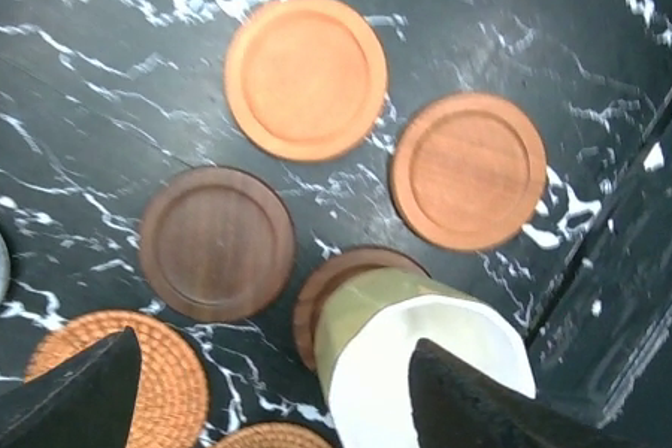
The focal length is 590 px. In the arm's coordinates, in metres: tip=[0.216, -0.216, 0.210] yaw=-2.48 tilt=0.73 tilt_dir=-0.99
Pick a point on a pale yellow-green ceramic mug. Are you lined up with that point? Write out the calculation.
Pale yellow-green ceramic mug: pixel (372, 323)
Where the gripper would land if it went straight down: (252, 257)
Error right in the picture ≈ 0.044 m
Error up in the picture ≈ -0.012 m
Picture right, in the arm's axes = (cos(yaw), sin(yaw)) = (cos(-2.48), sin(-2.48)) = (-0.789, -0.614)
Picture up, in the arm's axes = (-sin(yaw), cos(yaw)) = (0.614, -0.789)
Move = error right × picture right + error up × picture up = 0.044 × (-0.789, -0.614) + (-0.012) × (0.614, -0.789) = (-0.042, -0.018) m
New position = tip + move = (0.216, -0.216) + (-0.042, -0.018) = (0.174, -0.234) m
Length of the move = √((-0.042)² + (-0.018)²) = 0.046 m
Lined up (within 0.02 m)? 0.046 ≥ 0.02, so no
